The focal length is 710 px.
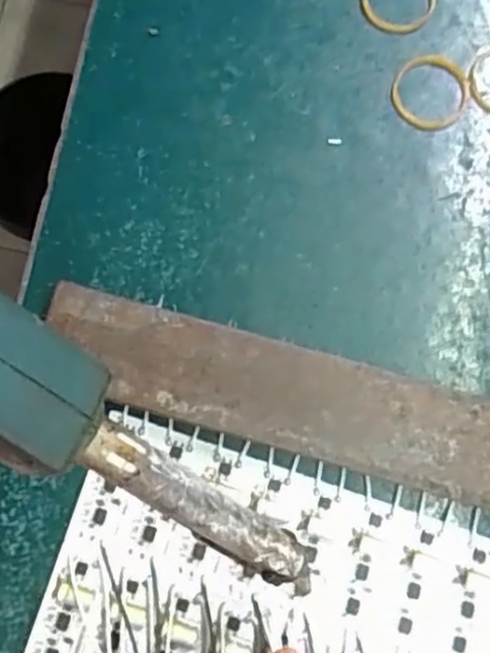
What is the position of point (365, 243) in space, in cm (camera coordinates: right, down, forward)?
(4.4, -3.1, 26.5)

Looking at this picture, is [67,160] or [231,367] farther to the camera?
[67,160]

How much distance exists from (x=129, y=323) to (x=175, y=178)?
61 mm

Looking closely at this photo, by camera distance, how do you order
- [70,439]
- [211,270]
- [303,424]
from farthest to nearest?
1. [211,270]
2. [303,424]
3. [70,439]

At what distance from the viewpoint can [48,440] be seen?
0.496 feet

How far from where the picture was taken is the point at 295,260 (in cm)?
26.3

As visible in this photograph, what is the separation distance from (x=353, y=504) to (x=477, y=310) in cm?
8.2

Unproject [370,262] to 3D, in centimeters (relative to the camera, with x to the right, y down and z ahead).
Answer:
(4.6, -2.4, 26.4)

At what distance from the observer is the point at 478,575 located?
0.819 ft

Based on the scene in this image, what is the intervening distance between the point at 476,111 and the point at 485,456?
0.128 meters

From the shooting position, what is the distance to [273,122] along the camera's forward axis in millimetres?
270

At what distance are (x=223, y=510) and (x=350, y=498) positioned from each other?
7.5 centimetres

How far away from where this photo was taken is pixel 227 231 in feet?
0.865

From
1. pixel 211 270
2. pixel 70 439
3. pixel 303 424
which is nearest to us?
pixel 70 439

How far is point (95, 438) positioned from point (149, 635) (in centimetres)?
10.6

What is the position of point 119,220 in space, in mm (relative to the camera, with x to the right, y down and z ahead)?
(-47, -40, 263)

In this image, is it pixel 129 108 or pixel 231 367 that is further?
pixel 129 108

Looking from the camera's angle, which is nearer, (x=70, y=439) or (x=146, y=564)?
(x=70, y=439)

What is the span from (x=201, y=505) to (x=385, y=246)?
126mm

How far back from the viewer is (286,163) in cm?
26.8

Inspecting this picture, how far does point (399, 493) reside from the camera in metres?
0.253

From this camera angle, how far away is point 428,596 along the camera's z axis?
24.8cm

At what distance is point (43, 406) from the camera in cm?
15.1
